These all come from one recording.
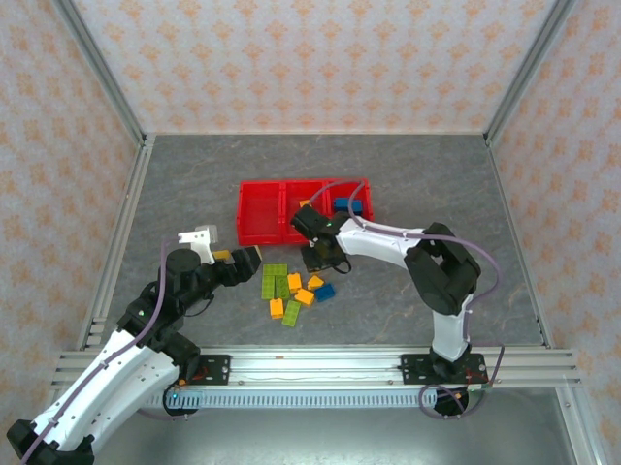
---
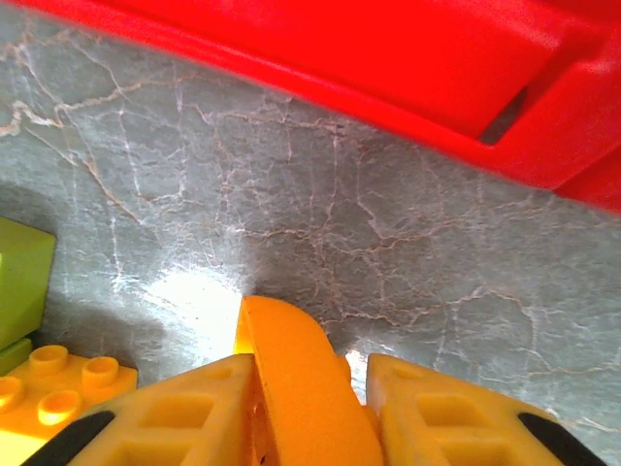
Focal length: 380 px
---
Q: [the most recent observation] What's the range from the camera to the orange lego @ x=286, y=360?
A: Roughly 79 millimetres
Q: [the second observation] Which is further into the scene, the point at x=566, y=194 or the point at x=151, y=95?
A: The point at x=151, y=95
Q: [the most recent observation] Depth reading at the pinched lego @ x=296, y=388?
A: Roughly 71 millimetres
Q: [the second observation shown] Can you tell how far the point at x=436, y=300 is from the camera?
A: Roughly 106 millimetres
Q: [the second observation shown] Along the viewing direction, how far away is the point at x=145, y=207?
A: Roughly 107 millimetres
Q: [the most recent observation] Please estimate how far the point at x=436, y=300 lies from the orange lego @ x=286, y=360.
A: Roughly 49 millimetres
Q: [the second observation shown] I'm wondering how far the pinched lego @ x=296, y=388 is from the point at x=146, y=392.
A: Roughly 28 millimetres
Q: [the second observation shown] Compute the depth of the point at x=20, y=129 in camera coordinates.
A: Roughly 105 millimetres
